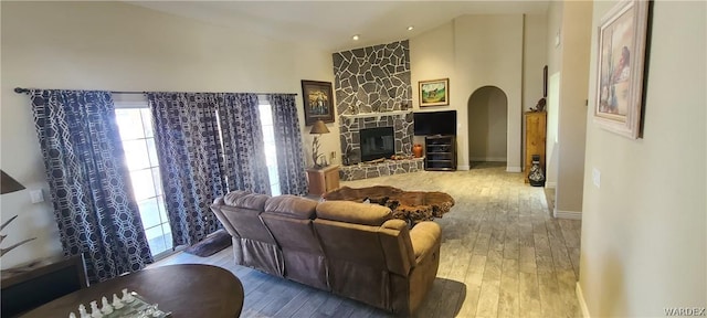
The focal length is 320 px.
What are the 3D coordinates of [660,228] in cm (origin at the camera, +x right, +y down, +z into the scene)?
(123, 28, 127)

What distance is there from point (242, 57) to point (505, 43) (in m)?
5.62

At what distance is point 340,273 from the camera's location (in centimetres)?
268

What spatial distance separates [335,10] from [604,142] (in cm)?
439

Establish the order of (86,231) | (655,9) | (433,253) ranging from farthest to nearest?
1. (86,231)
2. (433,253)
3. (655,9)

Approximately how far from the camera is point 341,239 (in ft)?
7.98

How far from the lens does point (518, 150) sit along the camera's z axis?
7332mm

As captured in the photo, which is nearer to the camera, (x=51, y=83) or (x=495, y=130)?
(x=51, y=83)

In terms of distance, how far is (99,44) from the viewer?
341 cm

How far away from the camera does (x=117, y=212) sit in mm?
3441

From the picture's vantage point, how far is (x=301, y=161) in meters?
6.42

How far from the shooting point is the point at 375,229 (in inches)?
88.6

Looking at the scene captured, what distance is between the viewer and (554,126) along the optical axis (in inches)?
221

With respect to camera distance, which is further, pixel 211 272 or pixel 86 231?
pixel 86 231

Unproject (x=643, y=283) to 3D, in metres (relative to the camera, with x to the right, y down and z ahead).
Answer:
(1.32, 0.56, 1.44)

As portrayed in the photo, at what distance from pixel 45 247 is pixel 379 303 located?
3.21 m

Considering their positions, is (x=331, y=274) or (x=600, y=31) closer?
(x=600, y=31)

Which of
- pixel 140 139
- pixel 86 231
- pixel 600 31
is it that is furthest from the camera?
pixel 140 139

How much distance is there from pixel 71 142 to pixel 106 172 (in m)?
0.42

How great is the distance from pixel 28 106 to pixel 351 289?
3360mm

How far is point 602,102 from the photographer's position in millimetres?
1954

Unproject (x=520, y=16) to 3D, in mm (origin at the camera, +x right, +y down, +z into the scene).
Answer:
(3645, -3116, 6895)

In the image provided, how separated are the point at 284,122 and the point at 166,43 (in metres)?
2.39
